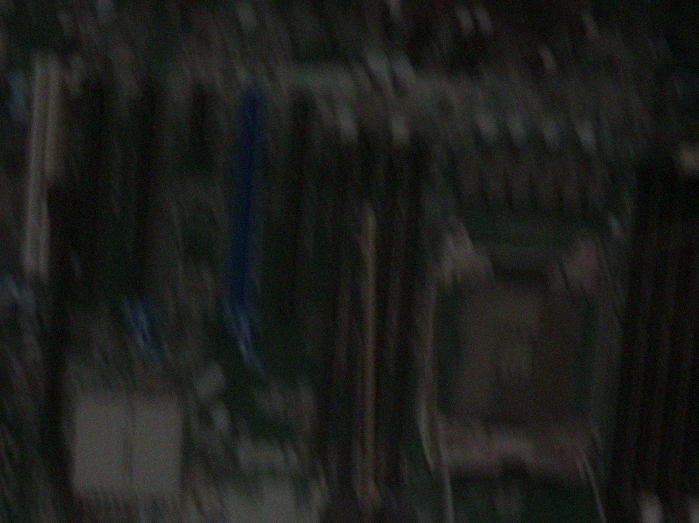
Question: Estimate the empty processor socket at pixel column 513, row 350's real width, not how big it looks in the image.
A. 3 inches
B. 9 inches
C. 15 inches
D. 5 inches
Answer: A

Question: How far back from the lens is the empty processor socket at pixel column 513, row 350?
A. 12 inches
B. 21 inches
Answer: A

